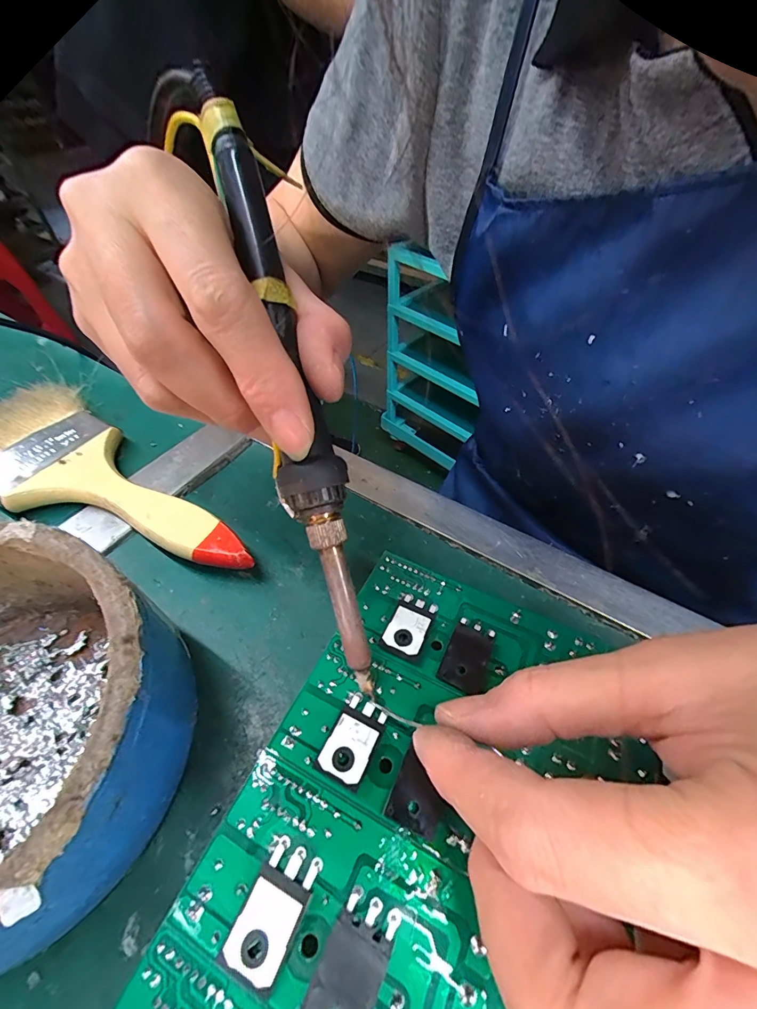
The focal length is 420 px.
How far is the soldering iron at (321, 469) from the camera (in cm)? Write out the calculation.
Opposite edges: (230, 102), (365, 692)
Real size parallel to the image plane ~ 19.0 cm
Apparent size = sqrt((365 - 230)**2 + (692 - 102)**2) = 605 px
Distance = focal length * real size / apparent size = 420 * 19.0 / 605 = 13.2 cm
